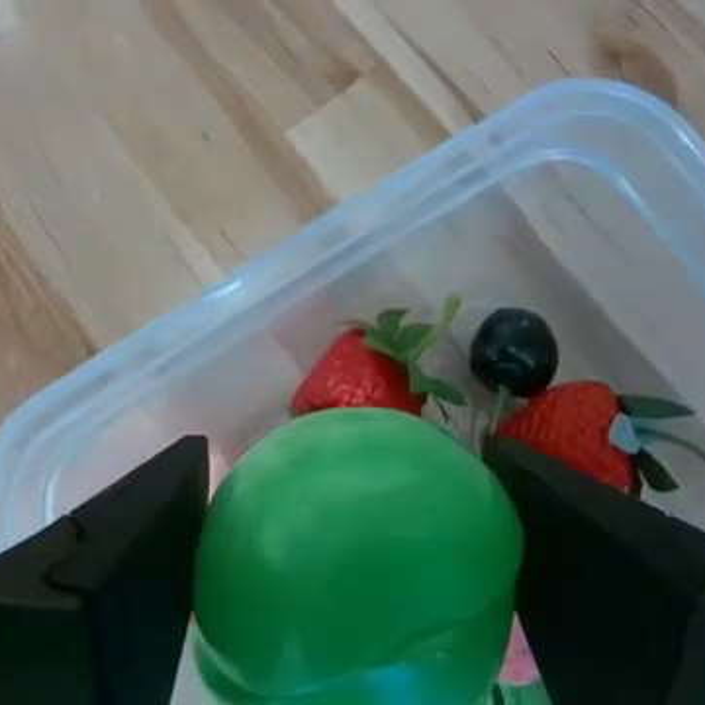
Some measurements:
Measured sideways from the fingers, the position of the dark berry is 4.7 centimetres to the right.
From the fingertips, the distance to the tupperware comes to 16.9 centimetres.
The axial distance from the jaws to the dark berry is 6.5 centimetres.
